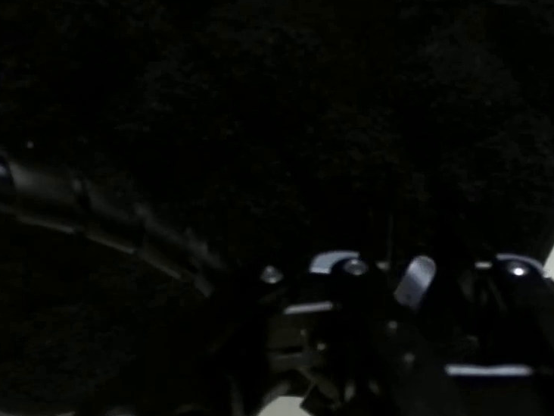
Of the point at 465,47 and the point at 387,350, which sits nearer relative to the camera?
the point at 387,350

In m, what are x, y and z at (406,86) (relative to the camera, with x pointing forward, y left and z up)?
(0.142, -0.034, 0.032)

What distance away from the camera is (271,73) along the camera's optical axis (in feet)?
0.464

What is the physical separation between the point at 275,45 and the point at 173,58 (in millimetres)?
25

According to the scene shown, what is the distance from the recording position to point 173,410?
0.284 feet

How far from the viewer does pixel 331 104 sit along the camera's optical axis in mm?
145

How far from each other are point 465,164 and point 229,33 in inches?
2.86

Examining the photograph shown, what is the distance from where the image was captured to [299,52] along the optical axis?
139 millimetres

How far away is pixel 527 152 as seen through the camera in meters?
0.150

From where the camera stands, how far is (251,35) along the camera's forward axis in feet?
0.451

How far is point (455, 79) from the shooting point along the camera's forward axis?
142mm

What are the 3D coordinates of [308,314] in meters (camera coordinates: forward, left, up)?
(0.116, -0.007, -0.022)

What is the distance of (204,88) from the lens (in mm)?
143

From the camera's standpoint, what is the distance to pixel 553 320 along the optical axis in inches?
3.87

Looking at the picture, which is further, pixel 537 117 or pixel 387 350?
pixel 537 117

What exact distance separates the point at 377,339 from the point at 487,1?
0.092m

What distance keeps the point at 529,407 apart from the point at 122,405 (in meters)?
0.063

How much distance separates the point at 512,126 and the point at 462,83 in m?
0.019

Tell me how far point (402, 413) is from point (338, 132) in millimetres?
87

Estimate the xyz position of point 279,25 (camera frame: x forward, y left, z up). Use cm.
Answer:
(13.7, -0.1, 4.5)

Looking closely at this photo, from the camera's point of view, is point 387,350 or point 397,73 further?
point 397,73
